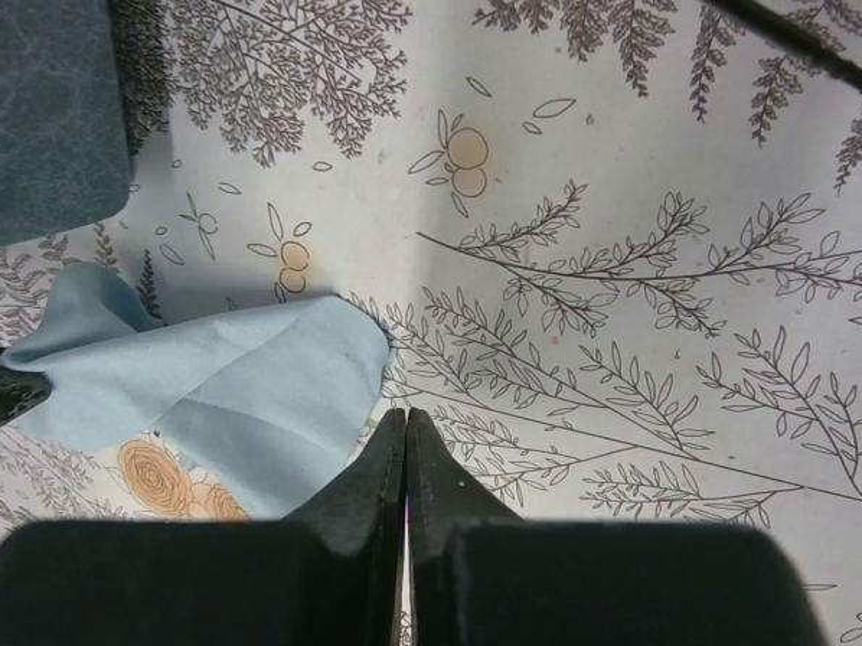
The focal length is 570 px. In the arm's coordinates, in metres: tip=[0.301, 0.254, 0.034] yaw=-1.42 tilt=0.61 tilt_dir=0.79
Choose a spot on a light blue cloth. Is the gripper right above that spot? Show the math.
Light blue cloth: pixel (263, 392)
Where the gripper would land: (435, 388)
Gap right in the picture ≈ -0.058 m
Gap up in the picture ≈ -0.007 m
Picture right, in the arm's axes = (cos(yaw), sin(yaw)) = (cos(-1.42), sin(-1.42)) = (0.150, -0.989)
Picture up, in the arm's axes = (-sin(yaw), cos(yaw)) = (0.989, 0.150)
Move = gap right × picture right + gap up × picture up = -0.058 × (0.150, -0.989) + (-0.007) × (0.989, 0.150) = (-0.016, 0.056) m
New position = tip + move = (0.301, 0.254) + (-0.016, 0.056) = (0.285, 0.310) m
Length of the move = √((-0.016)² + 0.056²) = 0.058 m
Lined up (within 0.02 m)? 0.058 ≥ 0.02, so no
